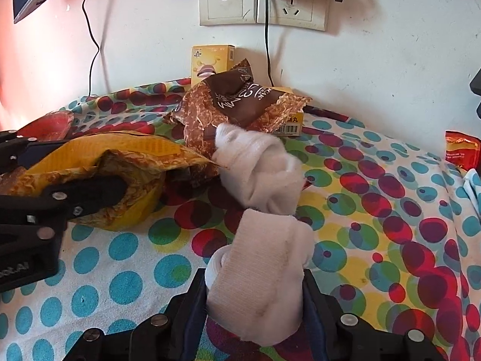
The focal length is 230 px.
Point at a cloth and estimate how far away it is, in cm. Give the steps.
Pixel: (255, 296)
Endpoints: (217, 271), (301, 285)
Size in pixels = sqrt((301 - 217)^2 + (285 - 271)^2) = 85 px
True size ≈ 3.6 cm
Depth = focal length * true size / size in pixels = 230 * 3.6 / 85 = 9.7 cm
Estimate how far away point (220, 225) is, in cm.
16.3
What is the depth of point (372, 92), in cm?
23.5
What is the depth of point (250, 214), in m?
0.100
